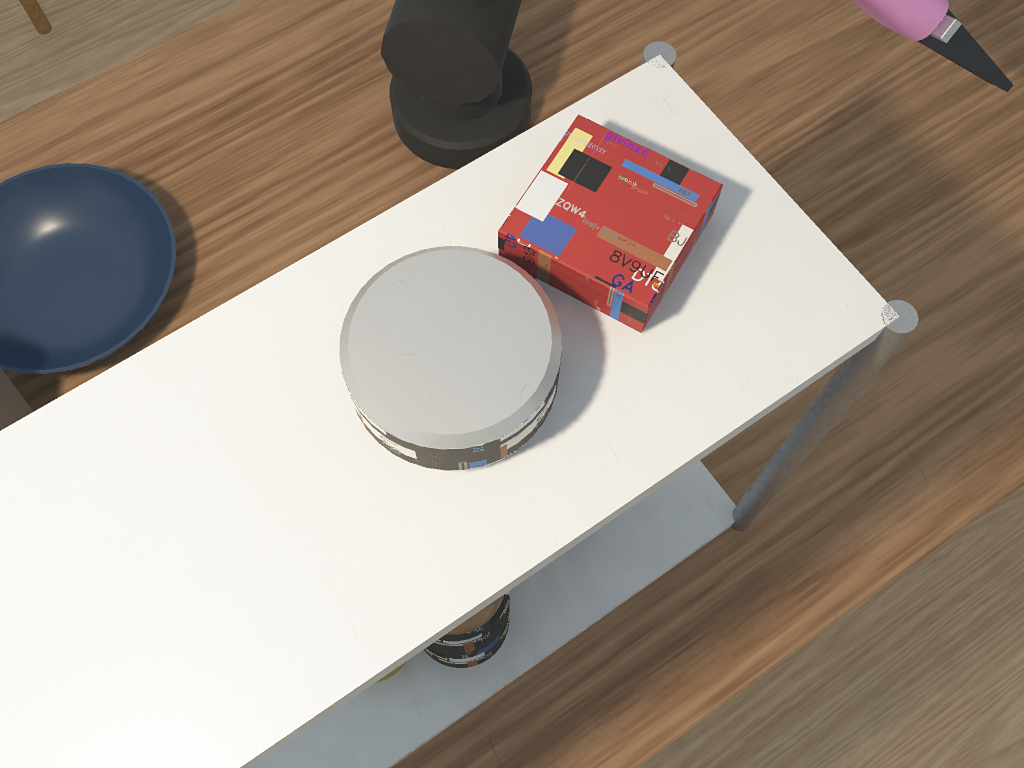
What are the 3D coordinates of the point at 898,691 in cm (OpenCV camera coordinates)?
(57.7, 45.9, 157.2)

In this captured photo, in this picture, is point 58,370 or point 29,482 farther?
point 58,370

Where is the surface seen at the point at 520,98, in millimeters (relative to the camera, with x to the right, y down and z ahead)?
(7, -228, 839)

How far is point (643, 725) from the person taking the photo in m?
0.69

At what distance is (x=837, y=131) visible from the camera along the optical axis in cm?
87.1

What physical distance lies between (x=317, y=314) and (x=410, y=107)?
0.44 meters

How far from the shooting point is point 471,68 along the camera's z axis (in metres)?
0.74

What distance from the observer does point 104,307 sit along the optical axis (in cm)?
80.1

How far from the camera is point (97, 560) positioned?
40.0 cm

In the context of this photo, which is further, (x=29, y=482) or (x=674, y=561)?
(x=674, y=561)

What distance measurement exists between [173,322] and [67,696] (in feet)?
1.51

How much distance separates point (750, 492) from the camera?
677 mm

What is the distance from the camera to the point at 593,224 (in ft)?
1.41

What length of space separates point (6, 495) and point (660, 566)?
0.44 m

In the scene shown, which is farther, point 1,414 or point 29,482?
point 1,414

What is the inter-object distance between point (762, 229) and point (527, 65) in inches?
19.38

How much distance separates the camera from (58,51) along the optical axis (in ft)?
6.61
